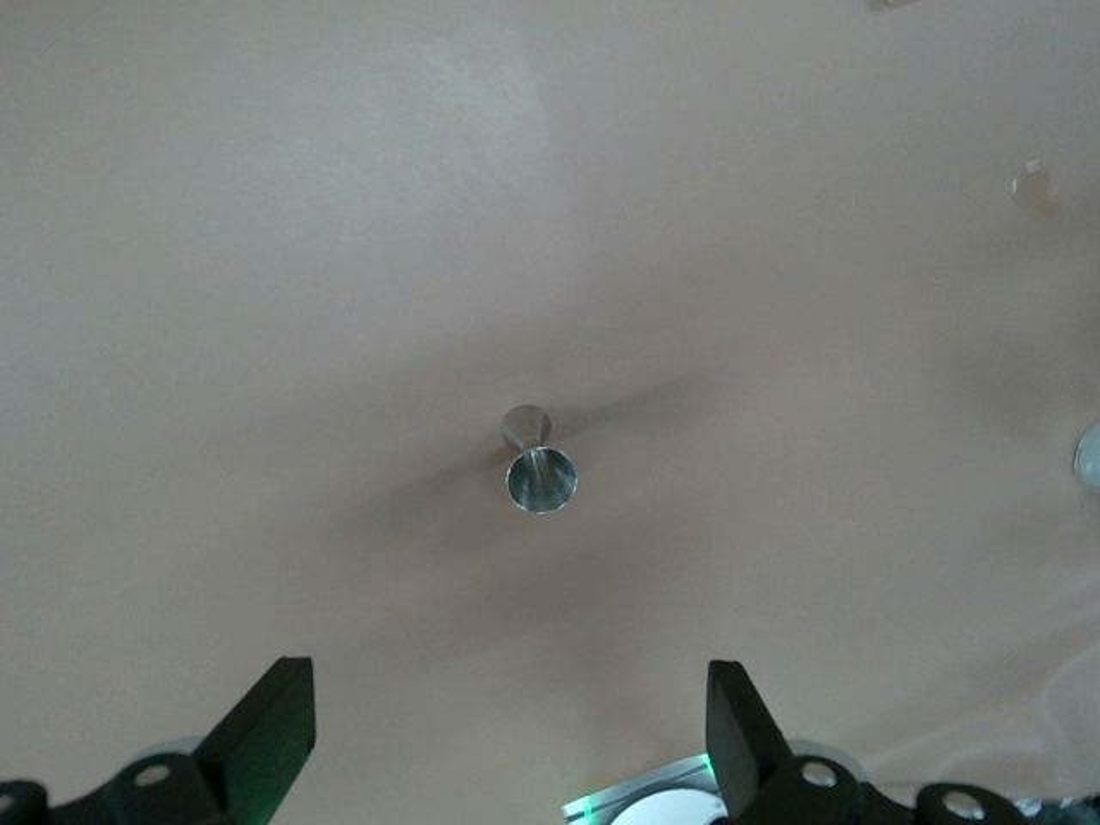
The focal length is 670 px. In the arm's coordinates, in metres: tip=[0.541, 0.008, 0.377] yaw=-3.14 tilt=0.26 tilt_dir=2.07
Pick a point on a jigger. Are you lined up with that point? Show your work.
Jigger: pixel (540, 480)
Where the gripper would land: (481, 351)
Error right in the picture ≈ 0.035 m
Error up in the picture ≈ -0.068 m
Picture right, in the arm's axes = (cos(yaw), sin(yaw)) = (cos(-3.14), sin(-3.14)) = (-1.000, -0.002)
Picture up, in the arm's axes = (-sin(yaw), cos(yaw)) = (0.002, -1.000)
Move = error right × picture right + error up × picture up = 0.035 × (-1.000, -0.002) + (-0.068) × (0.002, -1.000) = (-0.035, 0.068) m
New position = tip + move = (0.541, 0.008) + (-0.035, 0.068) = (0.506, 0.076) m
Length of the move = √((-0.035)² + 0.068²) = 0.076 m
Lined up (within 0.02 m)? 0.076 ≥ 0.02, so no
